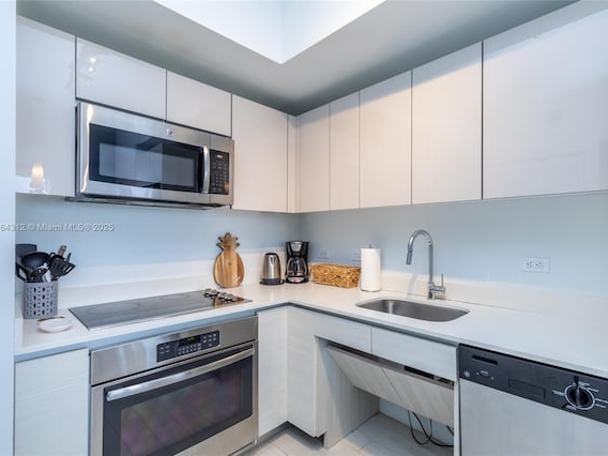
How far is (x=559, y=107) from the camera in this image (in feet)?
3.82

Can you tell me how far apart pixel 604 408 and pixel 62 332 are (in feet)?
5.92

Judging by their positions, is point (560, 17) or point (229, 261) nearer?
point (560, 17)

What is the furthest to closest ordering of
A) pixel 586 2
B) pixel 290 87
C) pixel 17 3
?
pixel 290 87, pixel 17 3, pixel 586 2

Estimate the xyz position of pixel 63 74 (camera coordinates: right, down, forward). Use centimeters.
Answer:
(-102, -65, 140)

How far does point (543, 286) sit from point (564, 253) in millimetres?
180

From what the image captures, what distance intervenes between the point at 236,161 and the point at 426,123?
3.70 ft

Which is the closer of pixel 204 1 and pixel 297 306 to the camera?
pixel 204 1

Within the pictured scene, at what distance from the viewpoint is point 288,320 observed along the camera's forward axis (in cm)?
182

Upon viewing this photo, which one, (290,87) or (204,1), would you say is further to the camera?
(290,87)

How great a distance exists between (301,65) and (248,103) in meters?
0.44

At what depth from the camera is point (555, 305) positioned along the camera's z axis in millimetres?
1401

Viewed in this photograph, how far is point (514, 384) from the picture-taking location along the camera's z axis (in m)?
1.03

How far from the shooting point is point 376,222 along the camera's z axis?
2.16 m

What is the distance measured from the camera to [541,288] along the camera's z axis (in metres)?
1.45

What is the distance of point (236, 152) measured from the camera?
199 centimetres

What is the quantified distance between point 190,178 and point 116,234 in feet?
1.74

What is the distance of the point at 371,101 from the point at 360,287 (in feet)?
3.83

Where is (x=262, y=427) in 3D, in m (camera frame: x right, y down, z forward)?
(-0.22, 1.07, 1.71)

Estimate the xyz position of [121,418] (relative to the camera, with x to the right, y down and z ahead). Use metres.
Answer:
(-0.71, 0.75, 1.28)

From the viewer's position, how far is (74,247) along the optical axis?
1681mm

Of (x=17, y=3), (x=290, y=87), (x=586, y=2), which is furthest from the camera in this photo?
(x=290, y=87)

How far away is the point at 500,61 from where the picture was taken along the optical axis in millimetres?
1307
